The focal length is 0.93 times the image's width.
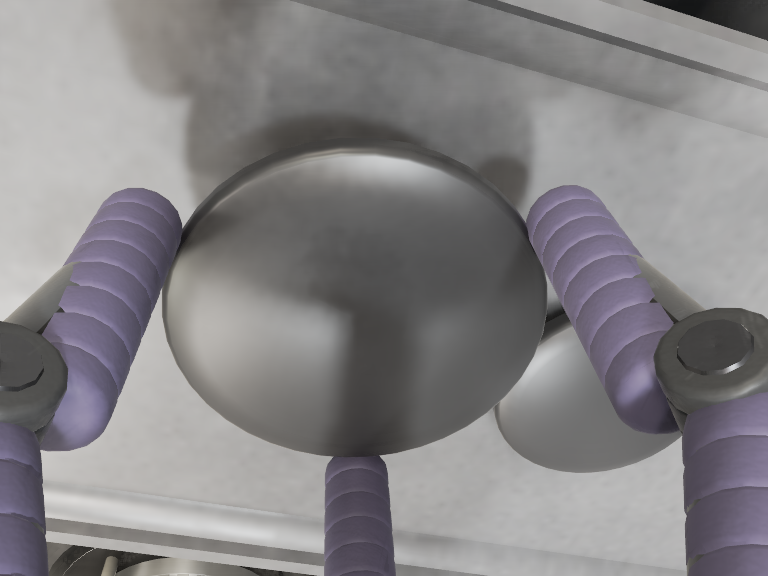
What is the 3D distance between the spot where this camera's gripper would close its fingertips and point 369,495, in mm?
36

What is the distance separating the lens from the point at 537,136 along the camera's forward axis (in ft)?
0.503

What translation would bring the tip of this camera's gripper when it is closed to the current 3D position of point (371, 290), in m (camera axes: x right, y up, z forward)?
(0.003, 0.010, -0.003)

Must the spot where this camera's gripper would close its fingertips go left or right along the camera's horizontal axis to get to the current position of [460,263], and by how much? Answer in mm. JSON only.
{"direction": "right", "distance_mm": 18}

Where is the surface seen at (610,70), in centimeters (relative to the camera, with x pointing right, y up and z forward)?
(4.5, 4.3, 14.1)

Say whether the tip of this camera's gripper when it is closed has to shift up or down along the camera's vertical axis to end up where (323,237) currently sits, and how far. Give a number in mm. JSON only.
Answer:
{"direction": "up", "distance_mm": 19}

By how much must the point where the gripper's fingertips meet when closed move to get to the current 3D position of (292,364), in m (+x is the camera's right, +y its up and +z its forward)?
(-0.013, -0.004, 0.005)

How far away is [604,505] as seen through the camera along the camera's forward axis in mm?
225

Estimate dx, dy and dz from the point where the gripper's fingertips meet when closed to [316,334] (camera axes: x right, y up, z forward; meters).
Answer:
(-0.008, 0.002, 0.001)

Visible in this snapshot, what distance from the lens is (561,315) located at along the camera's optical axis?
6.92 inches

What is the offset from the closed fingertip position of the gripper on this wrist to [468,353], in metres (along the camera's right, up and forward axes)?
(0.021, -0.002, 0.006)

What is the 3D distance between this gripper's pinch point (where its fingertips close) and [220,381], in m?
0.028

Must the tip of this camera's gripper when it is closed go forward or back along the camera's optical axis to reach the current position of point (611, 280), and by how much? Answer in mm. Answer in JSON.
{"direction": "back", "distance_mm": 31}

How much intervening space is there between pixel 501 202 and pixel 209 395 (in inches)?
2.66

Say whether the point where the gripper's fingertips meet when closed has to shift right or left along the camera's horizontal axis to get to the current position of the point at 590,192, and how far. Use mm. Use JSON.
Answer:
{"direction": "right", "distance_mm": 40}

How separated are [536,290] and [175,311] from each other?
65 mm

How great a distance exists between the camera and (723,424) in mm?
74

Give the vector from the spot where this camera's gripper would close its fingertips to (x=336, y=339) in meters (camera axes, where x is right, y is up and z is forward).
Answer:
(-0.004, 0.001, 0.002)

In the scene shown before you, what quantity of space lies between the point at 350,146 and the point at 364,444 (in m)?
0.065

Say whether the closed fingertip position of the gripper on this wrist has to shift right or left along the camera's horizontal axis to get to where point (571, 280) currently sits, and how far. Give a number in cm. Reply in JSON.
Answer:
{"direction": "right", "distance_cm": 3.2}
